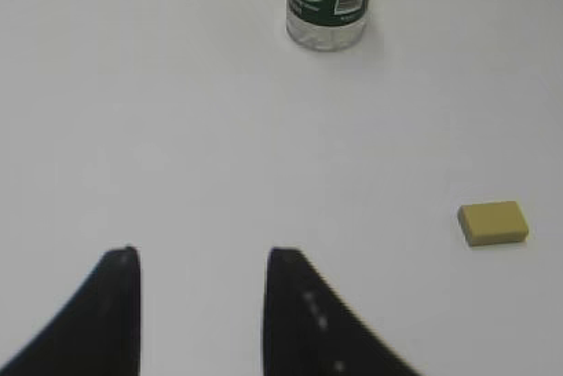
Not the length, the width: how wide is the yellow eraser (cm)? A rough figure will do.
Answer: That'd be about 2 cm.
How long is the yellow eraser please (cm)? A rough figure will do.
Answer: Roughly 3 cm at its longest.
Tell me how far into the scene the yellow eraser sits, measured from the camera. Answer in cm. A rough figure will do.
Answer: It's about 38 cm away.
